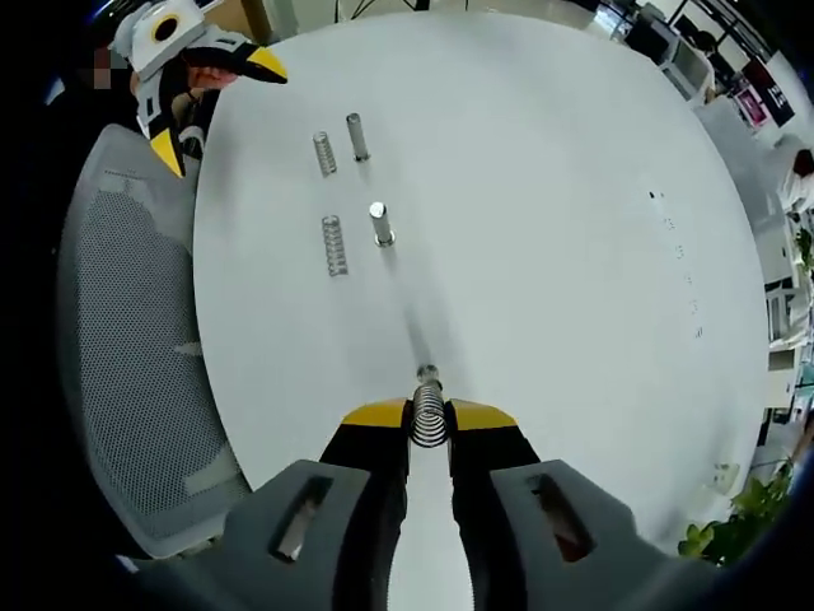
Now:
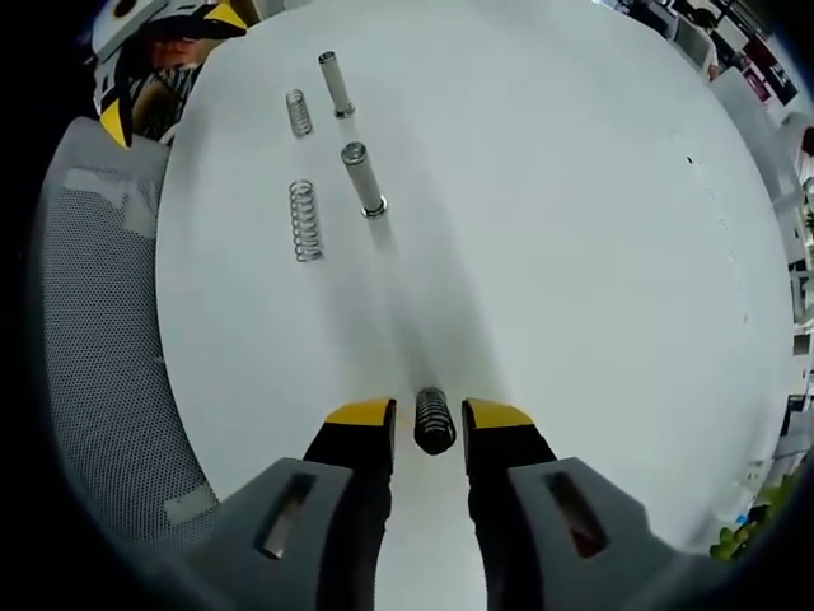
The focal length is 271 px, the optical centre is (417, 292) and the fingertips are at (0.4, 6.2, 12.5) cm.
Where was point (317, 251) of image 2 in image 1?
[343, 269]
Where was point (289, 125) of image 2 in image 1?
[317, 163]
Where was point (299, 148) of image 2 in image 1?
[326, 184]
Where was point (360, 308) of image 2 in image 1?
[375, 320]
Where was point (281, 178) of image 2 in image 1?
[312, 208]
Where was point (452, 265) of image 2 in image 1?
[442, 286]
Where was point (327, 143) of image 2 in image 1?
[349, 183]
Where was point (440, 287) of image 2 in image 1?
[437, 306]
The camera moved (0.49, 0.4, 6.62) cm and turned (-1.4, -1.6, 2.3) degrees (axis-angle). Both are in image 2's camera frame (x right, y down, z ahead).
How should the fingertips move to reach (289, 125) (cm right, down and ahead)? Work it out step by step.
Same point in image 1: (317, 163)
Lens distortion: too large to triangulate
Estimated depth ≈ 18.2 cm
Right of the camera ≈ -11.1 cm
Down from the camera ≈ -14.5 cm
From the fingertips = (right, down, depth) - fingertips = (-11.1, -14.5, 18.2) - (0.4, 6.2, 12.5) = (-11.5, -20.7, 5.7) cm
Between the fingers? no
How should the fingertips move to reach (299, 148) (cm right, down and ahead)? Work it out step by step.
Same point in image 1: (326, 184)
Lens distortion: too large to triangulate
Estimated depth ≈ 17.6 cm
Right of the camera ≈ -9.3 cm
Down from the camera ≈ -11.3 cm
From the fingertips = (right, down, depth) - fingertips = (-9.3, -11.3, 17.6) - (0.4, 6.2, 12.5) = (-9.7, -17.5, 5.1) cm
Between the fingers? no
